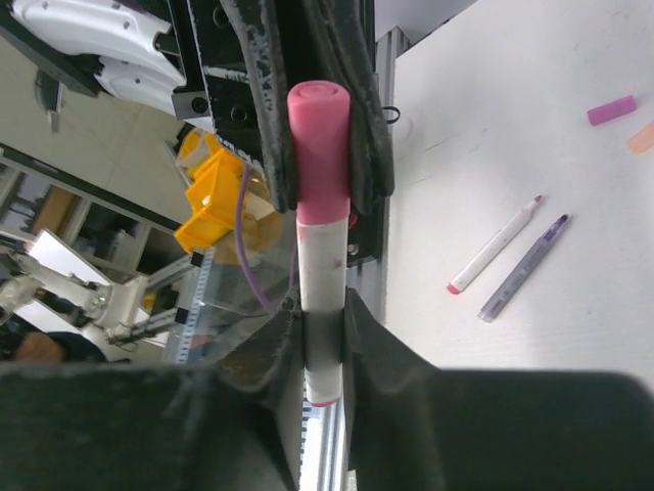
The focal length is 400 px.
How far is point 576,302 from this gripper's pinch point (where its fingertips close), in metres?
0.227

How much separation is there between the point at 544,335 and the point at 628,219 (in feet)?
0.334

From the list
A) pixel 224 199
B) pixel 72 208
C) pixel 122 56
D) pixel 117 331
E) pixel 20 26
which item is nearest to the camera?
pixel 122 56

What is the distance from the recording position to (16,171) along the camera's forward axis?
236.7 cm

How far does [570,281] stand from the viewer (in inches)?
11.52

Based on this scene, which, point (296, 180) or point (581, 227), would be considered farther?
point (581, 227)

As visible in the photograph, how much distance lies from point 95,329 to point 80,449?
3.801ft

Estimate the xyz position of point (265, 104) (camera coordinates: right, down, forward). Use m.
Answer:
(-0.014, -0.031, 0.085)

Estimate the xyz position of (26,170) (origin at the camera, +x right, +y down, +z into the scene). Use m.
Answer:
(-1.694, -0.436, 2.202)

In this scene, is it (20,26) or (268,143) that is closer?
(268,143)

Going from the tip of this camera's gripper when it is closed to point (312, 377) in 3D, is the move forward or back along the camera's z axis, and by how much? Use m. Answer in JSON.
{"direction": "back", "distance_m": 0.019}

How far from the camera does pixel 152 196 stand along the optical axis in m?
2.631

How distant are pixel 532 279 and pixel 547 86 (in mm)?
196

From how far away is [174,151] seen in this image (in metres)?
2.780

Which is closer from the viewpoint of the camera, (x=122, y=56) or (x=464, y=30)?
(x=122, y=56)

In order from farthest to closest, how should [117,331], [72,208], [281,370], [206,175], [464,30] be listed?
[72,208] > [117,331] > [206,175] > [464,30] > [281,370]

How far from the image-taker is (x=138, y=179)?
2.584 metres

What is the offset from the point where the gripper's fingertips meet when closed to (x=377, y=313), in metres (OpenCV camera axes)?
(0.054, 0.052, 0.275)

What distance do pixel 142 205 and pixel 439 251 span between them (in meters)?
2.573

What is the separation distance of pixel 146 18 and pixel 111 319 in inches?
32.97

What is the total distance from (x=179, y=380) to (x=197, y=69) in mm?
144

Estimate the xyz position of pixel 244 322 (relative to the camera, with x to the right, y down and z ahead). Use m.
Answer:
(-0.133, 0.118, 0.629)

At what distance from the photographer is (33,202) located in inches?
98.44

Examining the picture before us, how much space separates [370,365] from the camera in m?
0.077

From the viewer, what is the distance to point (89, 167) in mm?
2393

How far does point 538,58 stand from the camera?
1.311ft

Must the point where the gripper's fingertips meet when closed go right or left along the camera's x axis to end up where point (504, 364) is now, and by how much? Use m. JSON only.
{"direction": "right", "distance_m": 0.137}
